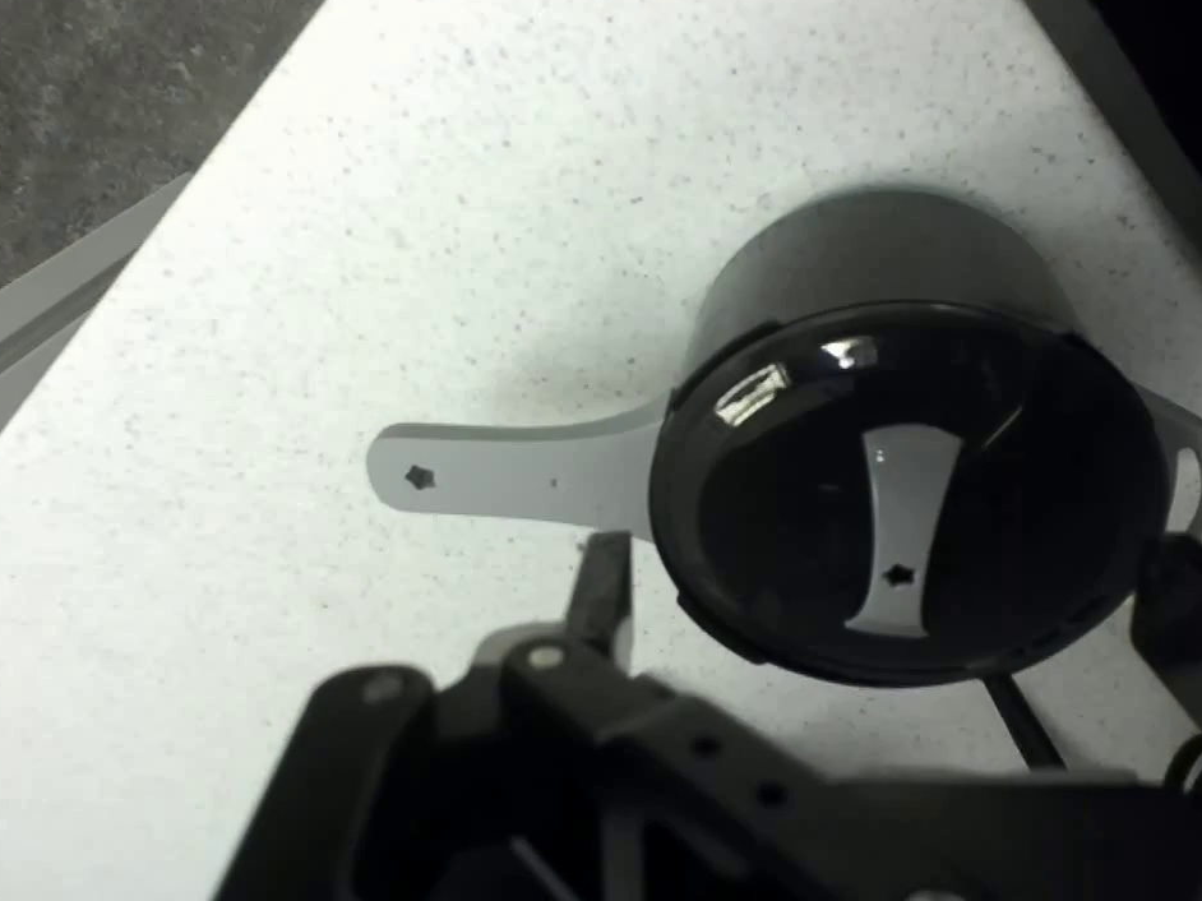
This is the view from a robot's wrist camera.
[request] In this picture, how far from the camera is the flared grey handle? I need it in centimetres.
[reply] 19.8 cm.
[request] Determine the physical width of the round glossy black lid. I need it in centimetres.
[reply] Looks like 11.1 cm.
